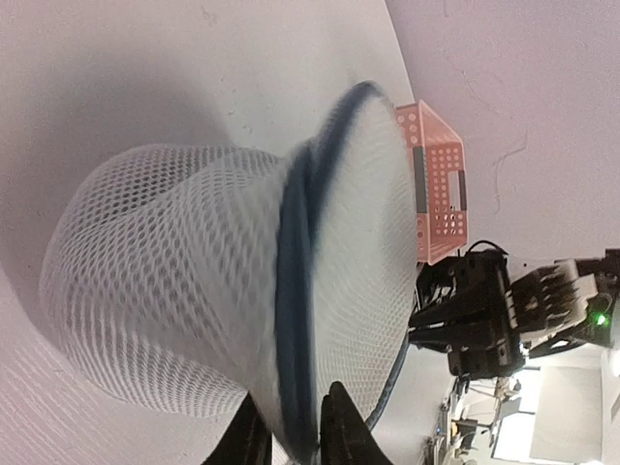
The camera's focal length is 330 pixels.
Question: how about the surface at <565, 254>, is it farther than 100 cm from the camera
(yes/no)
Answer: no

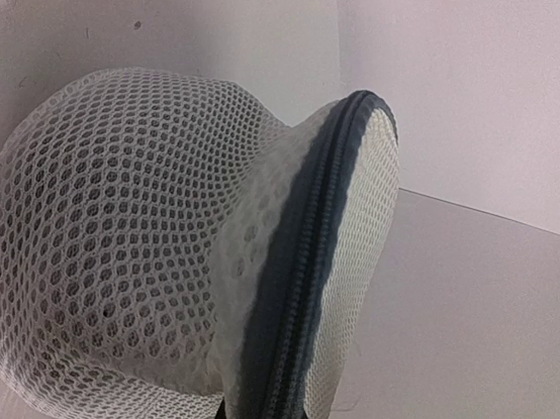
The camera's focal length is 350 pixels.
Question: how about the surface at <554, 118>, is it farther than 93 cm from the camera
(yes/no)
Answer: no

